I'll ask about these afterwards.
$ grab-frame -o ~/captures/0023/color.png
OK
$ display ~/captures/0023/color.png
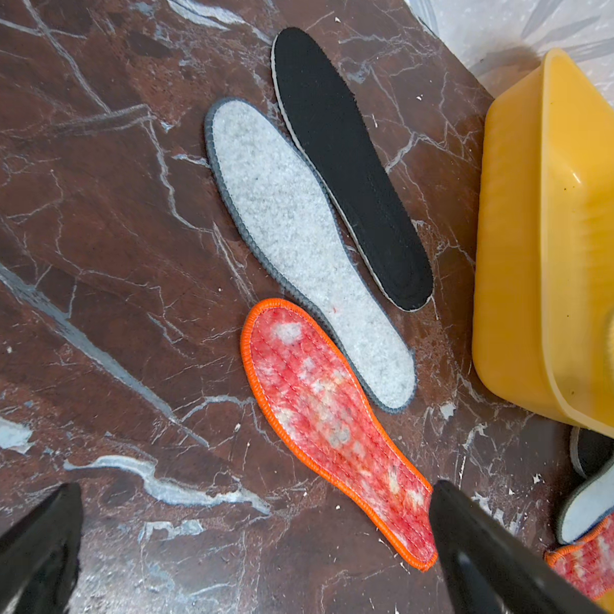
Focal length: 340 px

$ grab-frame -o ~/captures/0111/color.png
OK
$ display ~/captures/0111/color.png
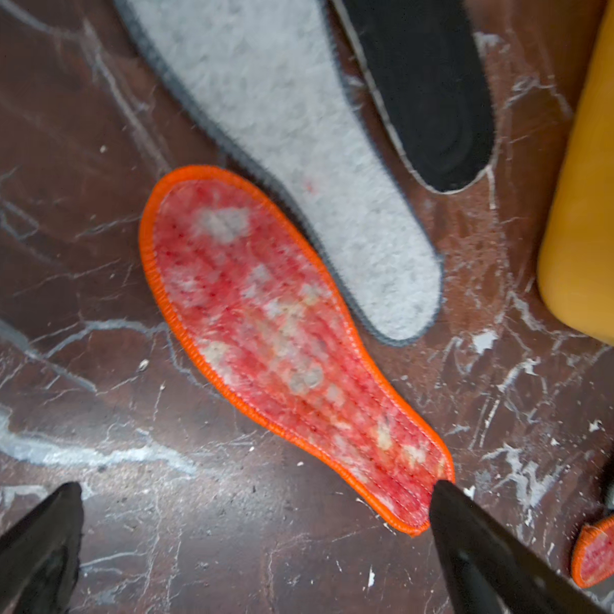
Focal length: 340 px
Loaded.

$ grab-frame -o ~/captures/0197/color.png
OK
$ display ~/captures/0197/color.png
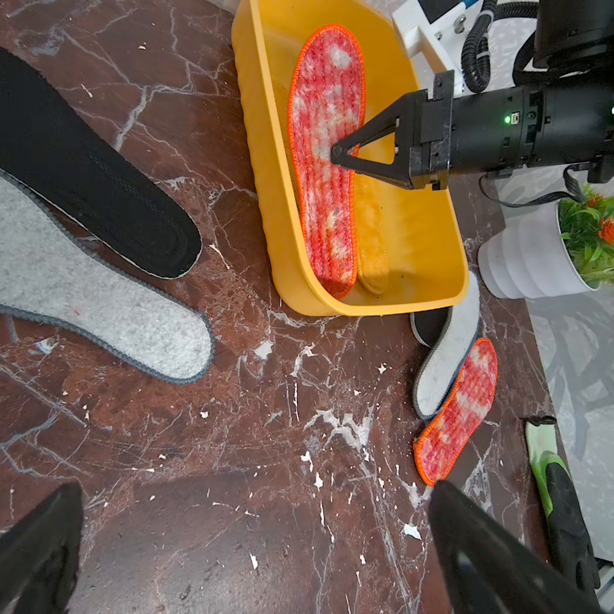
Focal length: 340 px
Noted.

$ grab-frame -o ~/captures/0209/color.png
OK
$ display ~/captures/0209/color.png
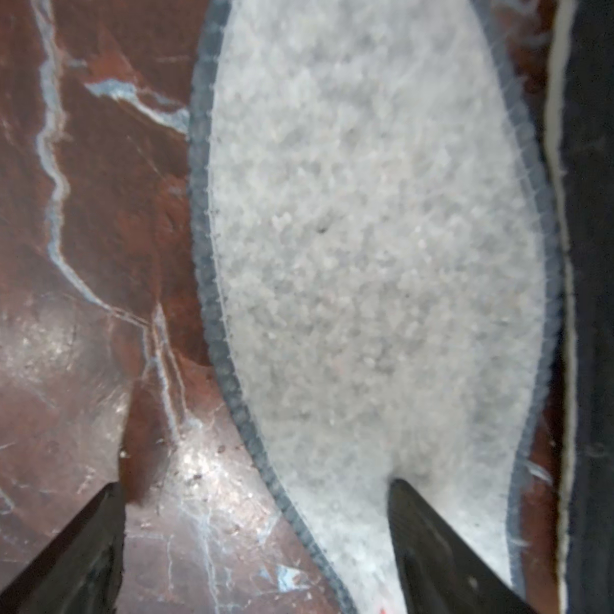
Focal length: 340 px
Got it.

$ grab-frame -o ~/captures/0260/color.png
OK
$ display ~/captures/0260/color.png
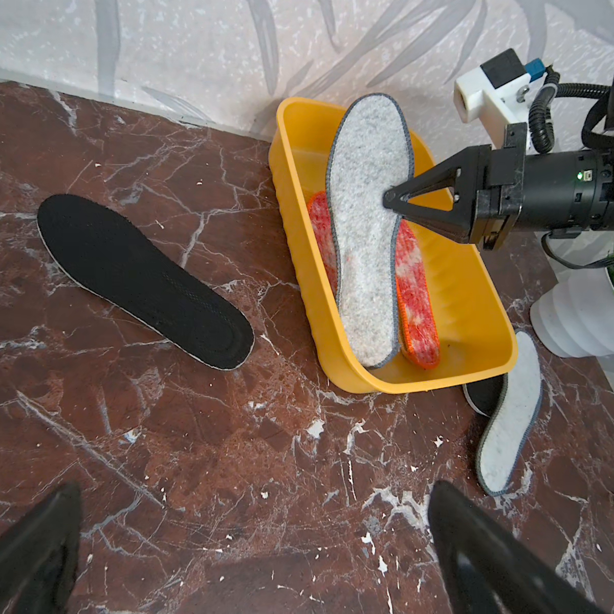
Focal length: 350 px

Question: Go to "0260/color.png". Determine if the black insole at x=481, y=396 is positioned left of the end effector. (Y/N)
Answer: N.

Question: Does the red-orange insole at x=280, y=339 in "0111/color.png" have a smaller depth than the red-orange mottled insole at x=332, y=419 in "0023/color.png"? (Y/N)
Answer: Y.

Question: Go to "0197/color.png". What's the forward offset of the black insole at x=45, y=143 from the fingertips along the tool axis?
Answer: 0.215 meters.

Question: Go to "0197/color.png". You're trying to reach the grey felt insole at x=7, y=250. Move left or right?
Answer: Left.

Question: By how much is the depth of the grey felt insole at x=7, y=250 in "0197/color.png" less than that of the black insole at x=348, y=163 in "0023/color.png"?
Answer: 0.059 meters.

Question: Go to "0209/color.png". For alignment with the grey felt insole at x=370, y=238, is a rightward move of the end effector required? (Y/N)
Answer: Y.

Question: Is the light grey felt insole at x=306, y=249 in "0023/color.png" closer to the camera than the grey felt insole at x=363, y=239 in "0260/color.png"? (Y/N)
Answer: Y.

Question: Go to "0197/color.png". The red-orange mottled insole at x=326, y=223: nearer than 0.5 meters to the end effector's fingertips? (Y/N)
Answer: Y.

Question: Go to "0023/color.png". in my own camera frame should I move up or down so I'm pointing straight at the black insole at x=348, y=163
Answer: Up.

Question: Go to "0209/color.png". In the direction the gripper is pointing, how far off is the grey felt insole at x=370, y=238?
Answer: 0.011 meters.

